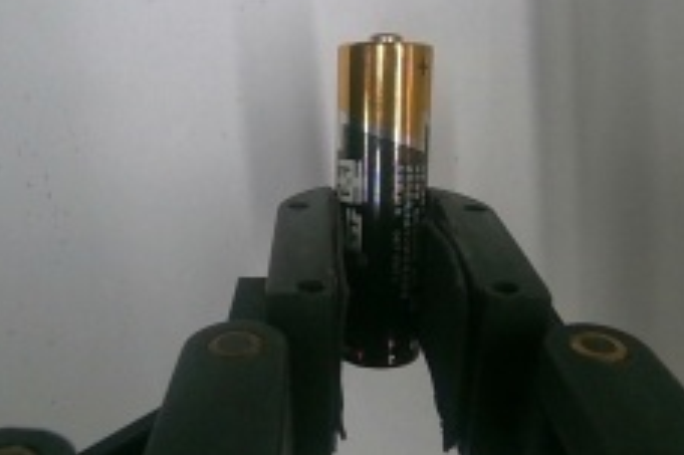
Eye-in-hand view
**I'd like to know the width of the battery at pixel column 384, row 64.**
About 0.012 meters.

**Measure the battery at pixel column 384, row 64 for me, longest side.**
About 0.047 meters.

